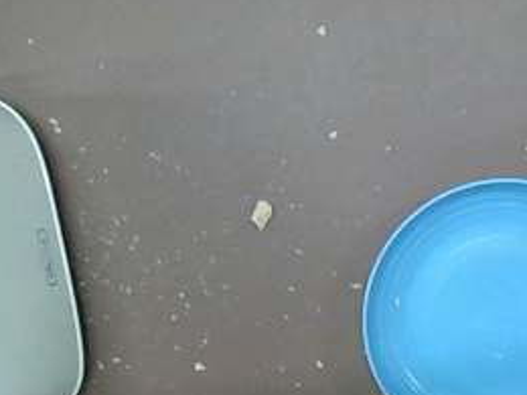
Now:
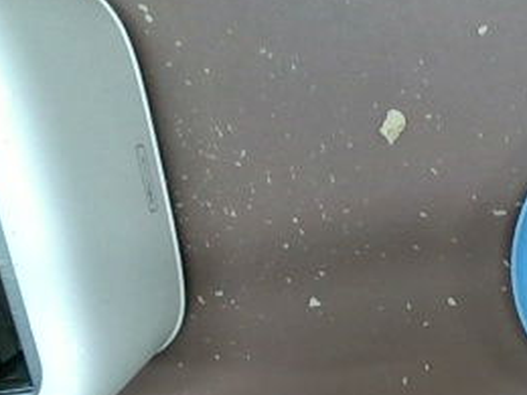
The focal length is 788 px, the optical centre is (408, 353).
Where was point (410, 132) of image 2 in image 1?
[276, 219]
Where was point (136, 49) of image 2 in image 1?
[45, 154]
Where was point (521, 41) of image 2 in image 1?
[366, 144]
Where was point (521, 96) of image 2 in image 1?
[369, 188]
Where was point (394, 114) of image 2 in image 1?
[262, 204]
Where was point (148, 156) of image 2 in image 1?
[51, 240]
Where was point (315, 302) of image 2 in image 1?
[200, 367]
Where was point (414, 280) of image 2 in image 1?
[286, 346]
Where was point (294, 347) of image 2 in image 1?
out of view
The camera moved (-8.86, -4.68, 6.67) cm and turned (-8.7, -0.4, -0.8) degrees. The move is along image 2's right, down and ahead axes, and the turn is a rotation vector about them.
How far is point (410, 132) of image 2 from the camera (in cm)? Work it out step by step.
Match in image 1: (276, 219)
Lens distortion: small
Corrected for the turn = (276, 219) rotated by (8.7, 0.4, 0.8) degrees = (279, 90)
Disparity in x = 279 − 410 = -131 px
Pixels from centre = 279 − 408 = -129 px
Depth = (focal length × move right − pixels from centre × move ahead) / disparity = (788 × (-8.86) − (-129) × 6.67) / (-131) = (-6981.68 − (-860.43)) / (-131) = -6121.25 / (-131) = 46.7 cm
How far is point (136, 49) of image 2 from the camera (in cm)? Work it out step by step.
Match in image 1: (45, 154)
Lens distortion: small
Corrected for the turn = (45, 154) rotated by (8.7, 0.4, 0.8) degrees = (37, 16)
Disparity in x = 37 − 136 = -99 px
Pixels from centre = 37 − 408 = -371 px
Depth = (focal length × move right − pixels from centre × move ahead) / disparity = (788 × (-8.86) − (-371) × 6.67) / (-99) = (-6981.68 − (-2474.57)) / (-99) = -4507.11 / (-99) = 45.5 cm
